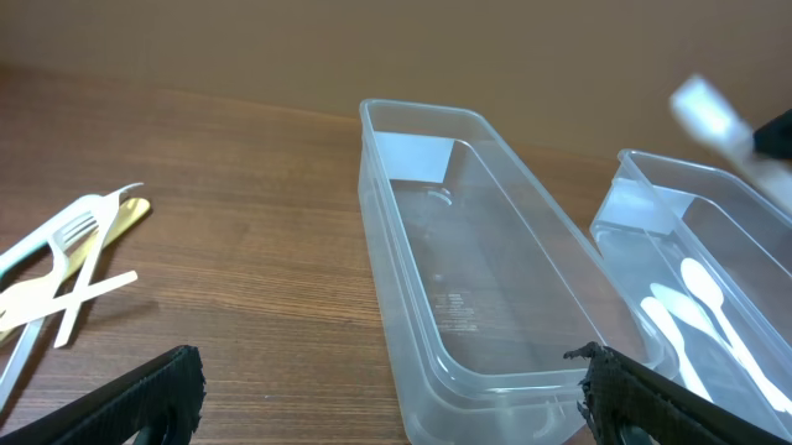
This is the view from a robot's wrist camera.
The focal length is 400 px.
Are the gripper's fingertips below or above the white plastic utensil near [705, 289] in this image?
In the image, the gripper's fingertips are below the white plastic utensil near [705, 289].
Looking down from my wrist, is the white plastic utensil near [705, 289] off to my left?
No
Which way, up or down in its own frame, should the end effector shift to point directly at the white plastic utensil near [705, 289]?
It's down.
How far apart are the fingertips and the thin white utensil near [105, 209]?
It measures 0.336 m.
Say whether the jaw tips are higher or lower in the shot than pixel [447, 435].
In the shot, the jaw tips appear higher than pixel [447, 435].
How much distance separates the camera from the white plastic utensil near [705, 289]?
Roughly 0.395 m from the viewpoint.
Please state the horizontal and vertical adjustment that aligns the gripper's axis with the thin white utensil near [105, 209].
Shift 0.239 m to the left and 0.061 m down.
